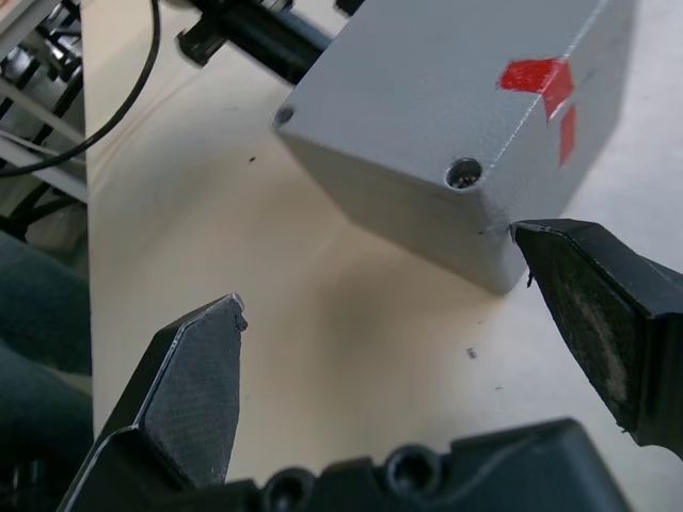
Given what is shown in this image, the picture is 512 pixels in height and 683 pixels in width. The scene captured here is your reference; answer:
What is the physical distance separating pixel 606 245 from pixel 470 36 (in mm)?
70

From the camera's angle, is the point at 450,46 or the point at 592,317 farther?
the point at 450,46

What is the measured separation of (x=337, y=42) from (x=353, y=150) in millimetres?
50

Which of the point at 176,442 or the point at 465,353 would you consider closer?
the point at 176,442

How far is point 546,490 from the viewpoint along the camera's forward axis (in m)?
0.04

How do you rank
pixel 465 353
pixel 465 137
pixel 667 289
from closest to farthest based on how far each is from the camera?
pixel 667 289 → pixel 465 137 → pixel 465 353

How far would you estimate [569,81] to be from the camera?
10.1cm

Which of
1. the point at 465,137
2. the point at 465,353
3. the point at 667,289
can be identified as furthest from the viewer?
the point at 465,353

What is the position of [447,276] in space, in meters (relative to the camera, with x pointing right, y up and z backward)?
(0.038, -0.009, -0.149)

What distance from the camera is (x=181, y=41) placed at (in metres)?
0.17

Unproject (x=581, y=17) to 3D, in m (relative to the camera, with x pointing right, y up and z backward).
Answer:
(0.057, 0.056, -0.098)

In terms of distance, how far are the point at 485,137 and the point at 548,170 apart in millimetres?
31

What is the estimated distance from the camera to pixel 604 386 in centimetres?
7.6

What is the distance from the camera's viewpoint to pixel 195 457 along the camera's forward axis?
73 mm

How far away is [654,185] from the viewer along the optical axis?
0.436ft

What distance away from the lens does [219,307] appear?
98mm

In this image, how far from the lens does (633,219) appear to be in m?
0.13

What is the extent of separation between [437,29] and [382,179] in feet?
0.16

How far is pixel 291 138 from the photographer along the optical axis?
0.13 metres

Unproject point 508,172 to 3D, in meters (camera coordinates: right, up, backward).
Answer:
(0.039, 0.019, -0.097)

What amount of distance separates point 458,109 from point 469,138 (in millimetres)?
10

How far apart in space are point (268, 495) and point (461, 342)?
9.5 cm
